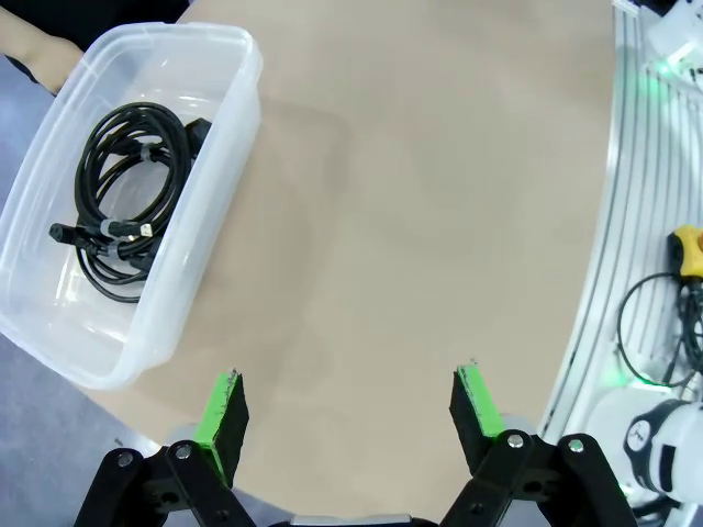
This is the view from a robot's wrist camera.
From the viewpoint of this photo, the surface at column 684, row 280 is 49 cm away.
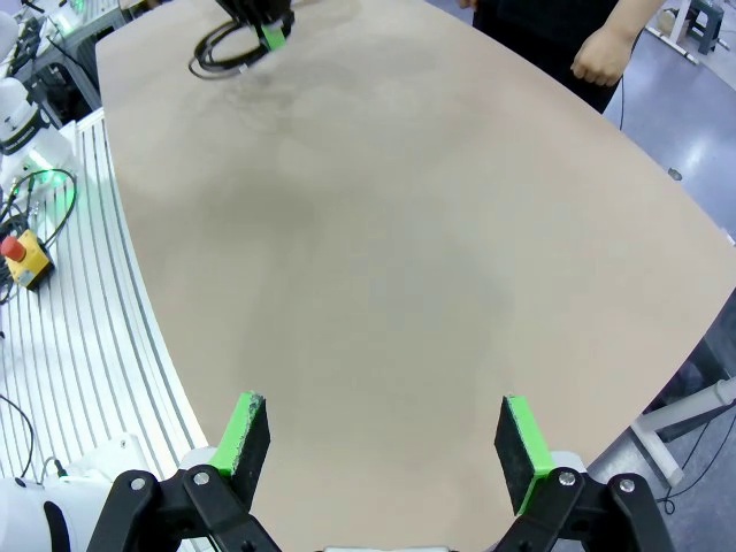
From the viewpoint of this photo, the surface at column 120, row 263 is 60 cm away.
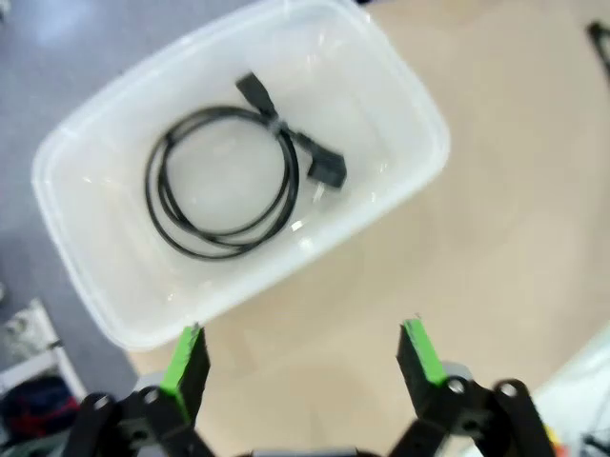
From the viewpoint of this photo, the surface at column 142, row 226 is 35 cm away.
